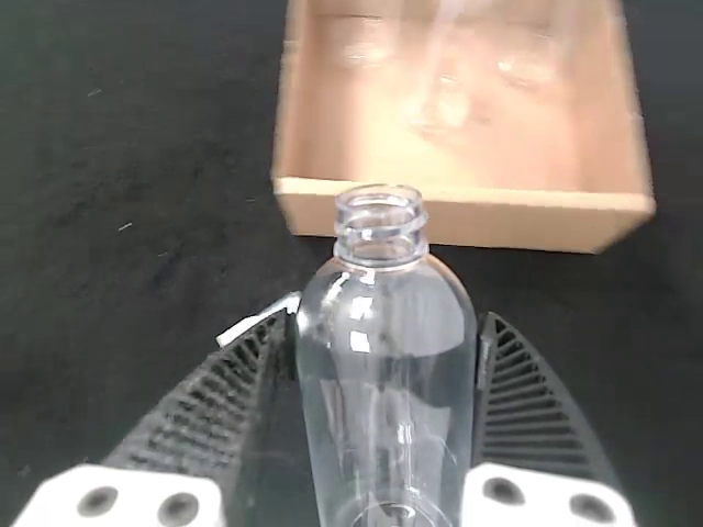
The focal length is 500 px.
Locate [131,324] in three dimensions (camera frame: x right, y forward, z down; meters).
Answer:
(-0.113, 0.264, 0.034)

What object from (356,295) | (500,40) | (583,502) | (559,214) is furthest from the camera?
(500,40)

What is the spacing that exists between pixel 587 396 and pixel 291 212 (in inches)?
6.79

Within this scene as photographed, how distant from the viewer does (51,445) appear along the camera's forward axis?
0.247 metres

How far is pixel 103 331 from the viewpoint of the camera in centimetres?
26.4

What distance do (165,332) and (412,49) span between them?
0.735 feet

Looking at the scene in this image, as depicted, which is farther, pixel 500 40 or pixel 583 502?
pixel 500 40

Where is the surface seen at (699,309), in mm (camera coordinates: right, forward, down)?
(179, 252, 25)

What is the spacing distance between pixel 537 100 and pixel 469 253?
104 mm

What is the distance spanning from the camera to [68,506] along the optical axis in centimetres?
7.4

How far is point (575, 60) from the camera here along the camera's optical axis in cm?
30.0

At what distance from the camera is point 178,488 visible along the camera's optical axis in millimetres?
78

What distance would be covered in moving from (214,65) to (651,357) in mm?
296

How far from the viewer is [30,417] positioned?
9.95 inches

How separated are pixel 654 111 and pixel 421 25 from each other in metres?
0.148

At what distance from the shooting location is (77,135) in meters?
0.304

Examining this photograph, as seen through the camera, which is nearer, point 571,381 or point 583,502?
point 583,502

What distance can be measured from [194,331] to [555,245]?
195 mm

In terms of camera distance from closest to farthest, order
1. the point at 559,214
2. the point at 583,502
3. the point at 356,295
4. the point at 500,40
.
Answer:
the point at 583,502 < the point at 356,295 < the point at 559,214 < the point at 500,40

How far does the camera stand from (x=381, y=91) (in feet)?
1.005

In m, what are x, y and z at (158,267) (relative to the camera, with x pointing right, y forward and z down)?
(-0.102, 0.273, 0.004)

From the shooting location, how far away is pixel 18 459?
24.6cm

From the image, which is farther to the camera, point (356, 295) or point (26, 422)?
point (26, 422)
